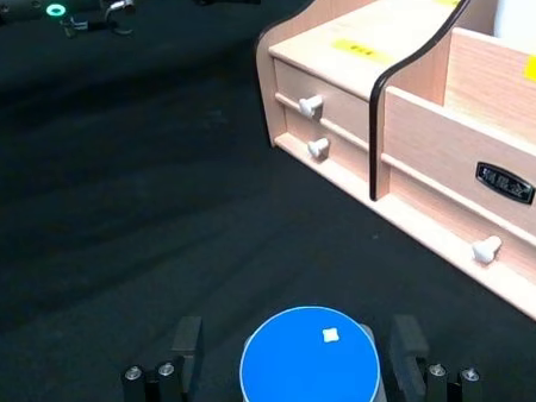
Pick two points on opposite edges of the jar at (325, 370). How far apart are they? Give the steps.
Actual size ≈ 5.4 cm
Edges: (240, 367), (380, 373)
Size in pixels = sqrt((380 - 240)^2 + (373 - 367)^2) = 140 px
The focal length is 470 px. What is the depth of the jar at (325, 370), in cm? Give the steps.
Depth = focal length * actual size / size in pixels = 470 * 5.4 / 140 = 18.1 cm
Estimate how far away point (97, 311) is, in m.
0.282
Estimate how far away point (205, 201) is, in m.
0.344
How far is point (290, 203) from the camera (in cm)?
33.1
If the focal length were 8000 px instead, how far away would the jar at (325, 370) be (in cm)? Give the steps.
Depth = focal length * actual size / size in pixels = 8000 * 5.4 / 140 = 308.6 cm
